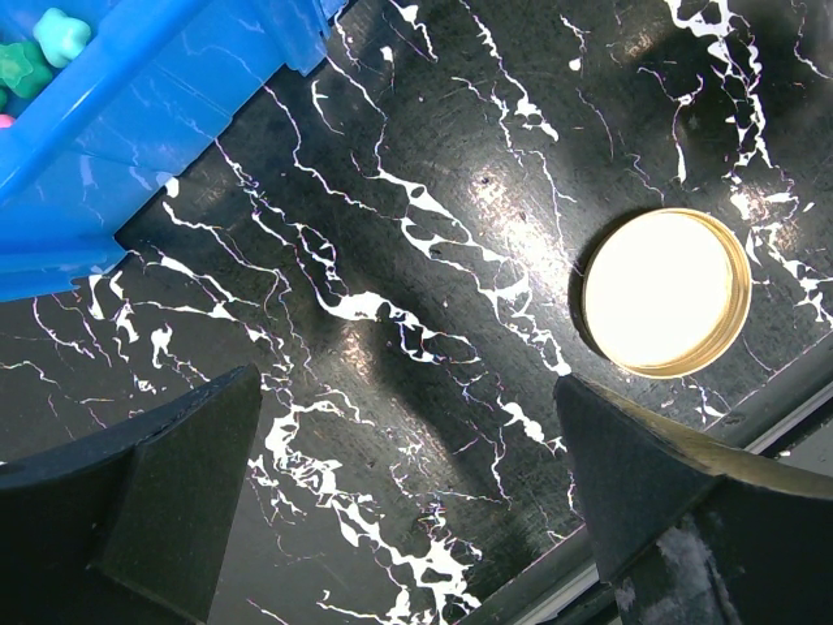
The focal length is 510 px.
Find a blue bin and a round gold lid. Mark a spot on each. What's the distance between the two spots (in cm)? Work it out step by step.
Blue bin: pixel (165, 70), depth ~ 16.6 cm
Round gold lid: pixel (669, 279), depth ~ 26.2 cm
Offset across the image ~ 22.2 cm
Depth offset = 26.2 - 16.6 = 9.6 cm
Straight-line distance = sqrt(offset across the image**2 + depth offset**2) = sqrt(22.2**2 + 9.6**2) = 24.2 cm
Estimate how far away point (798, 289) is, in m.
0.266
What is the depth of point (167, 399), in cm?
26.3
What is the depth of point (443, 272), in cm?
25.8
